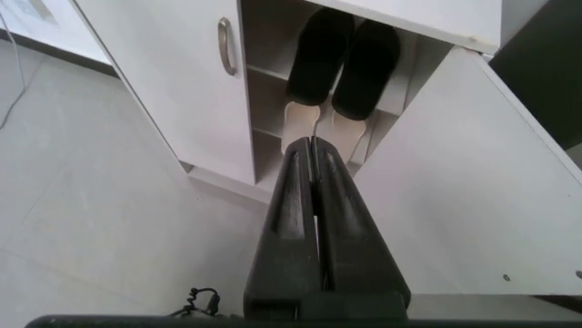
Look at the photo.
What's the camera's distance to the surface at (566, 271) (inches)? 11.7 in
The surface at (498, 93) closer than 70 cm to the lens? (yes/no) Yes
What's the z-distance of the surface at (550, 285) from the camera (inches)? 12.6 in
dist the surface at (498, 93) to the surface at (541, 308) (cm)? 96.5 cm
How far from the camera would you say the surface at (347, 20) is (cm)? 54.7 cm
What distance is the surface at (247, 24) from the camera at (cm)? 58.8 cm
